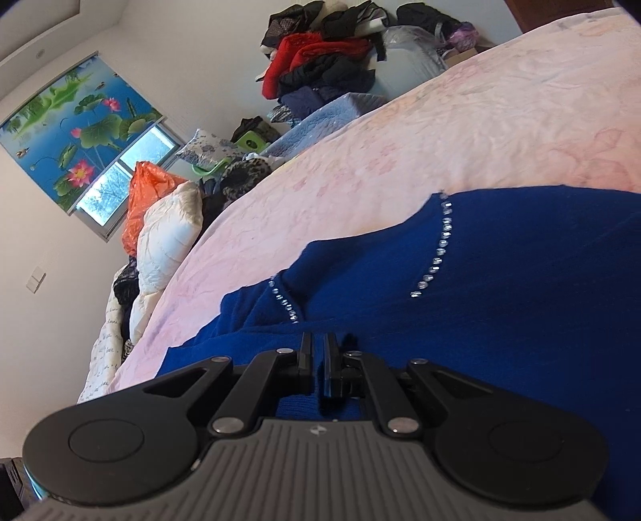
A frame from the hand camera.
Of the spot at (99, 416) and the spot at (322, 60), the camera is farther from the spot at (322, 60).
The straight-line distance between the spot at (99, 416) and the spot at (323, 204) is 0.3 m.
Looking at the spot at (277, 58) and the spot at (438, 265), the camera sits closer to the spot at (438, 265).
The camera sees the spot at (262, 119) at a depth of 2.5 m.
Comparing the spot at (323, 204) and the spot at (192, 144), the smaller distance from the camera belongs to the spot at (323, 204).
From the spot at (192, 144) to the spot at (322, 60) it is 1.3 m.
